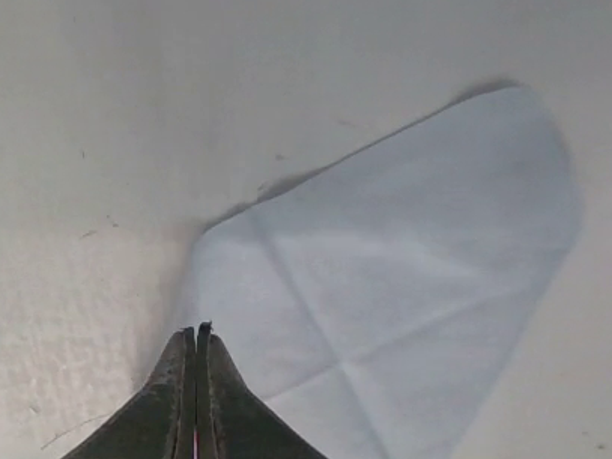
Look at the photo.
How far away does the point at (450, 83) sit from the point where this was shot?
17.2 centimetres
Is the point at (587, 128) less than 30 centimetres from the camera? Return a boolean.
True
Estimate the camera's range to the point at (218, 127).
16.8 centimetres
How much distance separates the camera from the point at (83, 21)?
15.6 centimetres
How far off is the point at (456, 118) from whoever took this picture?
17.5 centimetres
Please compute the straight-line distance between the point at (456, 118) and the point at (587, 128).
3.4 centimetres
